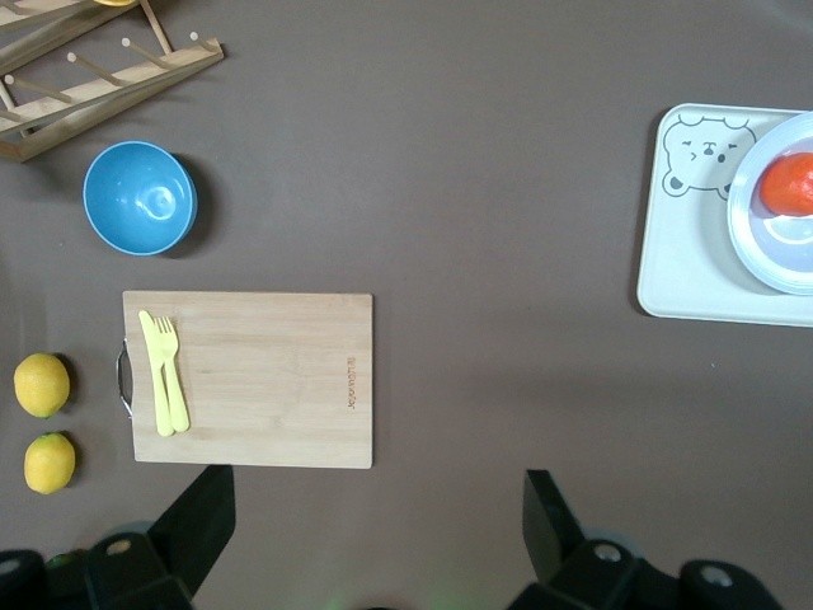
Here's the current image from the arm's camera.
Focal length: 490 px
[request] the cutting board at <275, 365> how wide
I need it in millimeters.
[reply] 323
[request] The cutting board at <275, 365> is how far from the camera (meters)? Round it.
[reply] 0.65
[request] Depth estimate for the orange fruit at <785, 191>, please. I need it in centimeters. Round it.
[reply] 57
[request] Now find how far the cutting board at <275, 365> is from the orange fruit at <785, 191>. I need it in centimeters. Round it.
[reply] 65
